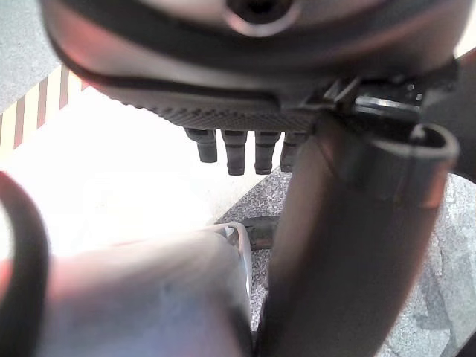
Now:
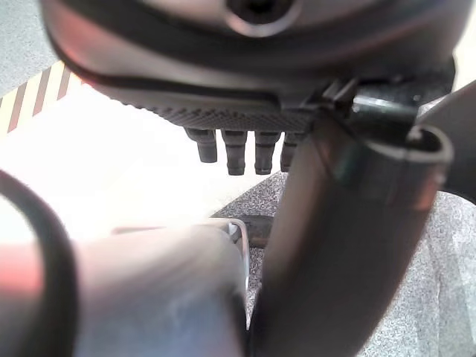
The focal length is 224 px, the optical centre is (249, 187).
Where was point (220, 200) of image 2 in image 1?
[220, 206]
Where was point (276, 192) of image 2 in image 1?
[274, 191]
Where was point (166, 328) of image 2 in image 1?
out of view
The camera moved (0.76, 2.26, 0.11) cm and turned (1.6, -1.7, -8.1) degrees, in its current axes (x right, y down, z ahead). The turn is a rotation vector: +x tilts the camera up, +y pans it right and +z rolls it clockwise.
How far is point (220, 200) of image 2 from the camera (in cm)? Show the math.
Same point in image 1: (220, 206)
Lens distortion: small
Without the rotation = (220, 206) rotated by (-1.6, 1.7, 8.1) degrees = (224, 208)
Disparity in y = 208 - 200 = 8 px, too small to triangulate
Depth by eye ~ 53.1 cm
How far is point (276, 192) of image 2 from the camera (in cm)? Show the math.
Same point in image 1: (274, 191)
Lens distortion: small
Without the rotation = (274, 191) rotated by (-1.6, 1.7, 8.1) degrees = (280, 201)
Disparity in y = 201 - 192 = 9 px, too small to triangulate
Depth by eye ~ 54.2 cm
